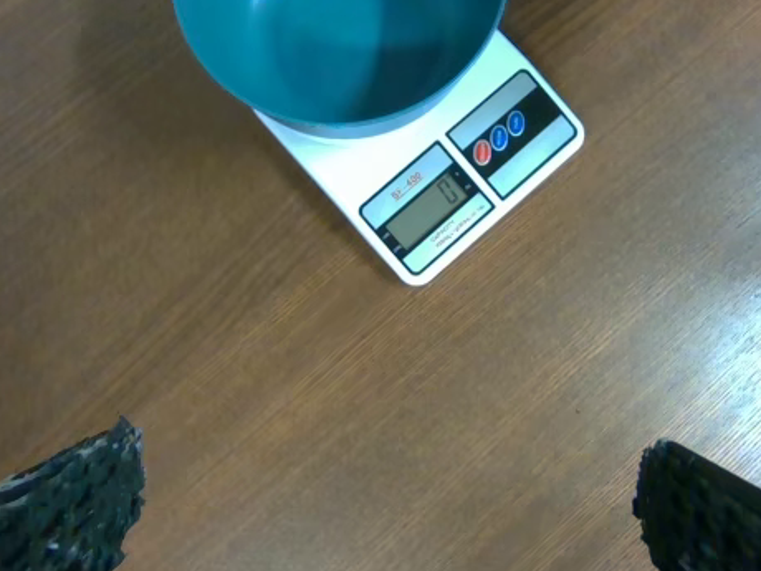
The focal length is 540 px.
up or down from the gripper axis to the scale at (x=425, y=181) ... Down.
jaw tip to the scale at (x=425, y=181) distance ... 258mm.
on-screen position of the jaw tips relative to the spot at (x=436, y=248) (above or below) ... Below.
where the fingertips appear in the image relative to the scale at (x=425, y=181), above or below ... Below.
